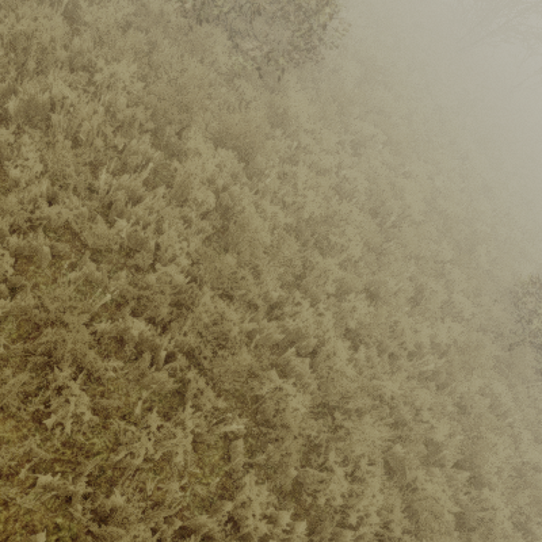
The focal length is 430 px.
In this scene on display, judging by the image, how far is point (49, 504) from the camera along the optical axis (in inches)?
131

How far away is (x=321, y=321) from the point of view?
6.17 meters

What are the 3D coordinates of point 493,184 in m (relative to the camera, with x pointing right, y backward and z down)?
(7.35, -13.94, -2.83)

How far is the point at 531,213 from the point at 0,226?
634 inches

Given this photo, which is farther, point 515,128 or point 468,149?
point 515,128

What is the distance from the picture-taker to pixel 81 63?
18.2ft

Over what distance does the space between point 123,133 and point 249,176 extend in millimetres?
1992

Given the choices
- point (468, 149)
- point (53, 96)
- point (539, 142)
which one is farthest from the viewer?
point (539, 142)

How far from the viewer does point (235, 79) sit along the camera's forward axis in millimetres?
7353

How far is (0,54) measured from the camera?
475 cm

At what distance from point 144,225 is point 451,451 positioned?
5.08 meters

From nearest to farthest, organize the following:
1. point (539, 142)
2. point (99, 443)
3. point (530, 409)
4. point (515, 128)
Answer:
point (99, 443)
point (530, 409)
point (515, 128)
point (539, 142)

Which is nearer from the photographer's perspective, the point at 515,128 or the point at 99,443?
the point at 99,443

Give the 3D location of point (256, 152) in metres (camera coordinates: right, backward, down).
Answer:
(-0.21, -6.81, -1.86)

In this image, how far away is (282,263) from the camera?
592 cm

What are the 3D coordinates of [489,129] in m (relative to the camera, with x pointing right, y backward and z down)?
(9.36, -18.09, -6.04)

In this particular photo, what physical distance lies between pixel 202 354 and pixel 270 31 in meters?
7.06

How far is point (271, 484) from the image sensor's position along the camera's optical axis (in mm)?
4439

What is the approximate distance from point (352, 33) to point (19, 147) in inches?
447

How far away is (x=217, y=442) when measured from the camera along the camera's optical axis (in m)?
4.36

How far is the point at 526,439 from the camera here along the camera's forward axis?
281 inches

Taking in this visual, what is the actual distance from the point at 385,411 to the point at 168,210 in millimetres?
3810

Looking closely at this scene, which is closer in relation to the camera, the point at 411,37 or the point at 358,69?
the point at 358,69
